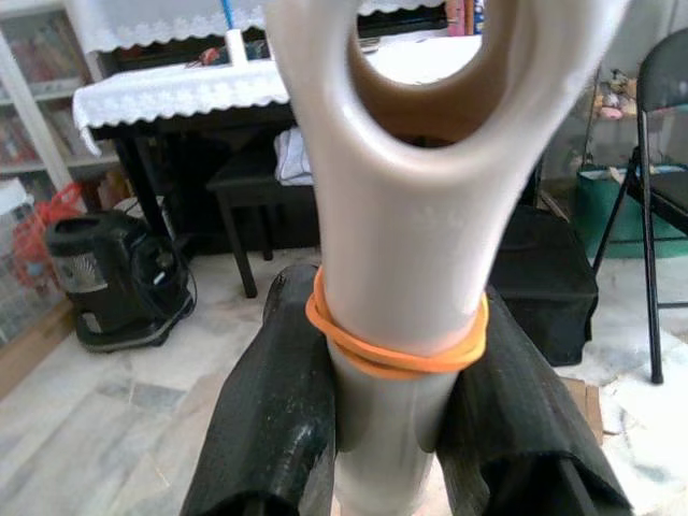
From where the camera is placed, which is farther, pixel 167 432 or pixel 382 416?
pixel 167 432

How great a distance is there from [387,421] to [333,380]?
0.035ft

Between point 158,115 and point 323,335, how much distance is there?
4.468 feet

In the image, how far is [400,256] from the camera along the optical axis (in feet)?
0.224

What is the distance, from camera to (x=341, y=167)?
0.063m

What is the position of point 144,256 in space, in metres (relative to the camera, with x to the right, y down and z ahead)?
(-0.587, 0.003, 1.266)

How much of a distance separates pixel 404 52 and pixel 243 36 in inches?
22.35

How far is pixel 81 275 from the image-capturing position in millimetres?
1225

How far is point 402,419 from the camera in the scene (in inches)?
2.64

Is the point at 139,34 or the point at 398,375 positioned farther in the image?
the point at 139,34

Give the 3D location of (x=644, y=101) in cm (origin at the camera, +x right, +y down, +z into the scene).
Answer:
(68.8, -35.7, 101.6)

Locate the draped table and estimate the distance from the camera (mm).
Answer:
(160,92), 1227 mm

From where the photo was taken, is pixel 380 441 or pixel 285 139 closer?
pixel 380 441

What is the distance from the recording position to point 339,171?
0.063m

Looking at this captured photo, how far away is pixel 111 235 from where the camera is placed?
3.927ft

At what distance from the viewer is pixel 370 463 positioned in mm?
77

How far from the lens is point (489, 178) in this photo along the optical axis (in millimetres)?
60
